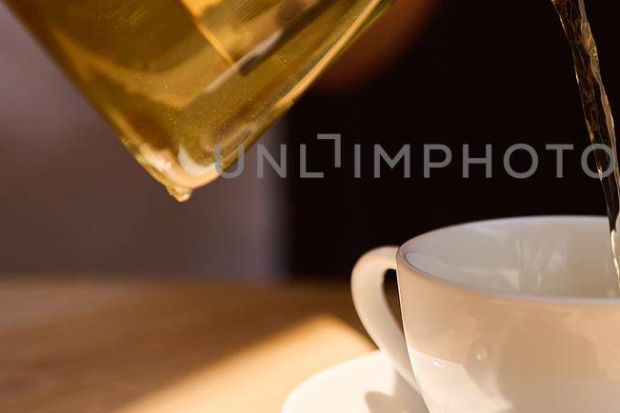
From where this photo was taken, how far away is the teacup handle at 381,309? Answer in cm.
Around 54 centimetres.
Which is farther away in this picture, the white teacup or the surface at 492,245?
The more distant is the surface at 492,245.
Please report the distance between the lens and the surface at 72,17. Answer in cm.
Depth: 46 centimetres.
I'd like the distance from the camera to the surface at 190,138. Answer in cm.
Roughly 47 centimetres.
